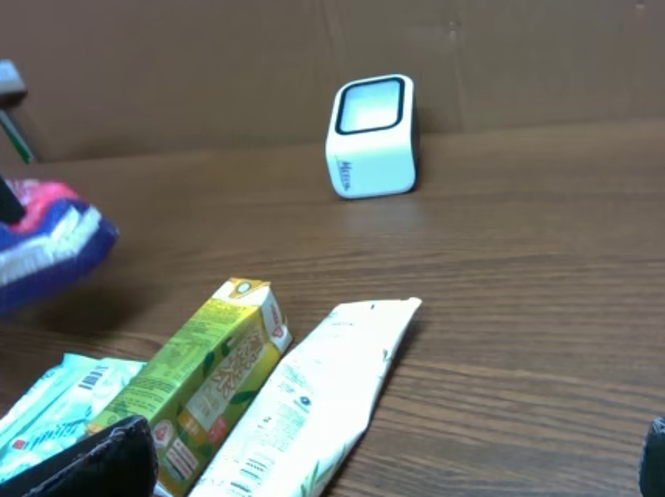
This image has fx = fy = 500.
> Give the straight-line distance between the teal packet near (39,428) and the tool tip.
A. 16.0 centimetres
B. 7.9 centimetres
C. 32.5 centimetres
C.
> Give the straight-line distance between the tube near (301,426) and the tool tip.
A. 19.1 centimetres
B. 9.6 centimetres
A.
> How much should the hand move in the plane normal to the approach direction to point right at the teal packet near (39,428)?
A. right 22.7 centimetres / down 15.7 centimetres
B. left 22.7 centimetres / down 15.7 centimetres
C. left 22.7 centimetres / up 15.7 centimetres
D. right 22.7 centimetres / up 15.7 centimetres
B.
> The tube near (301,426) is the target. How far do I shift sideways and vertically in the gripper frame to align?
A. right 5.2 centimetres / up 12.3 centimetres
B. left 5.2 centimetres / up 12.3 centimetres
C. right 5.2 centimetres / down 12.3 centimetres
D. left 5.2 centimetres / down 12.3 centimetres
D.
